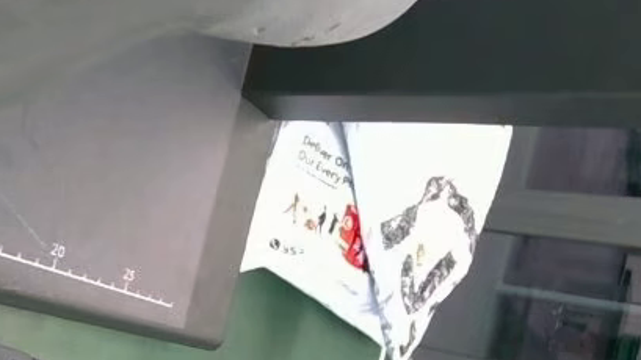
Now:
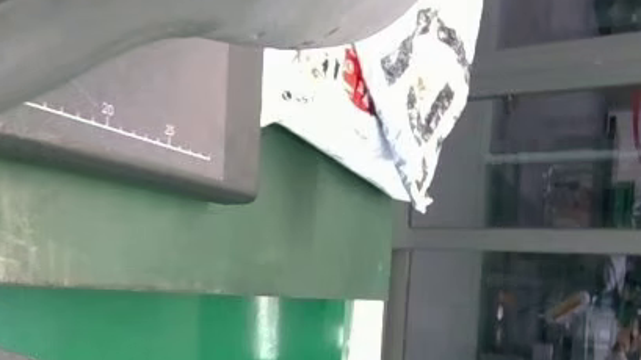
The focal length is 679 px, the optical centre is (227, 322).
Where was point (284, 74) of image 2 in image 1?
[275, 223]
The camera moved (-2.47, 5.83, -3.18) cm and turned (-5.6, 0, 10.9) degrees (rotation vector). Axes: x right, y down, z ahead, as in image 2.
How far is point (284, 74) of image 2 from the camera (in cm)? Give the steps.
Match in image 1: (275, 223)
Lens distortion: small
Without the rotation = (275, 223) rotated by (5.6, 0, -10.9) degrees = (250, 147)
Parallax in y = 147 - 74 = 73 px
Pixels from centre = 147 - 322 = -175 px
Depth = (focal length * move down - pixels from centre * move ahead) / parallax = (679 * 5.83 - (-175) * (-3.18)) / 73 = (3958.57 - 556.5) / 73 = 3402.07 / 73 = 46.6 cm
